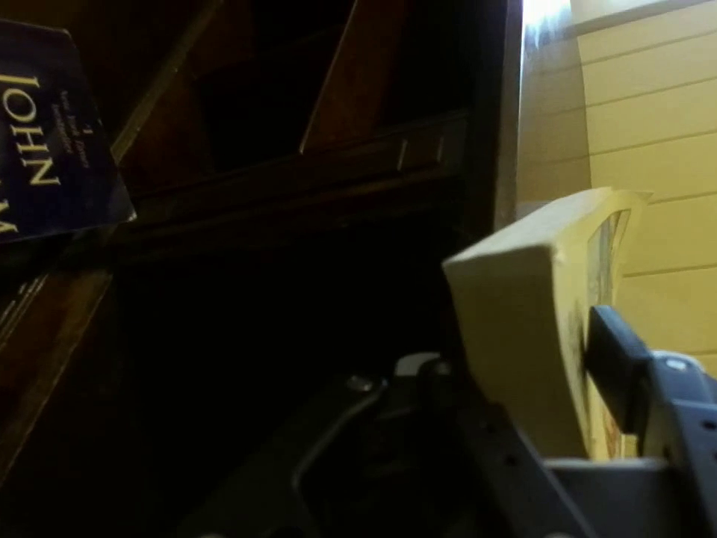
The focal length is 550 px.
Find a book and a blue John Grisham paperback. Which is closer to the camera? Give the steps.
Book: pixel (529, 279), depth ≈ 11.8 cm
Blue John Grisham paperback: pixel (37, 187), depth ≈ 26.6 cm
Compare the depths: 11.8 < 26.6
Answer: book
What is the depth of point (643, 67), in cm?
66.9
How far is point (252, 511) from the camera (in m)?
0.08
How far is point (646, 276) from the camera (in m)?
0.51
